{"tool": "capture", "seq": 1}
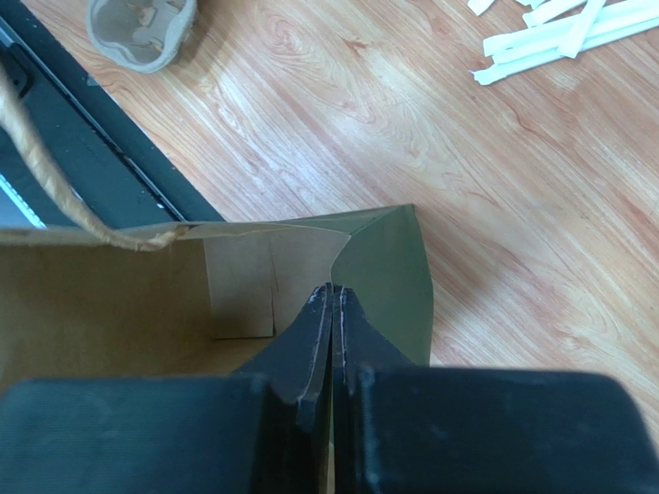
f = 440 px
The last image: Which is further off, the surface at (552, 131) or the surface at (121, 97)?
the surface at (121, 97)
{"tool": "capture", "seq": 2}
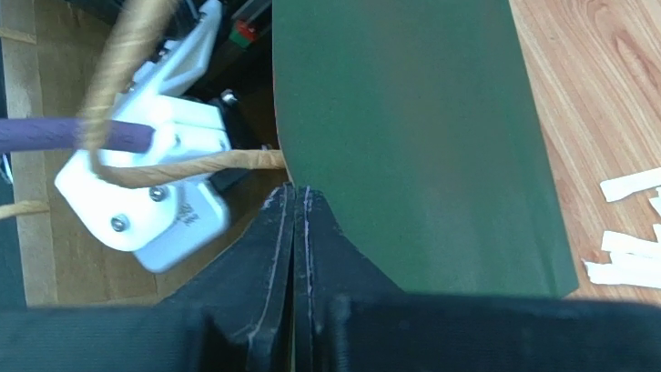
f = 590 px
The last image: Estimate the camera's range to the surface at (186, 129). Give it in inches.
approx. 6.1 inches
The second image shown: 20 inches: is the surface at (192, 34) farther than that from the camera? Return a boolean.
false
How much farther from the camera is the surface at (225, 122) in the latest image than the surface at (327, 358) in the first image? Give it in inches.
3.2 inches
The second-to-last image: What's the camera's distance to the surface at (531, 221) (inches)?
approx. 14.5 inches
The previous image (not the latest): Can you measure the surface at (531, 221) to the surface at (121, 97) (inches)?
approx. 16.4 inches
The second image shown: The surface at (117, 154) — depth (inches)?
approx. 6.1 inches
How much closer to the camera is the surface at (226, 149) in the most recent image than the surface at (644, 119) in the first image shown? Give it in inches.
7.1 inches
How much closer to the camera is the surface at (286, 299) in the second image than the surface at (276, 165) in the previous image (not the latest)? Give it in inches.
13.2 inches
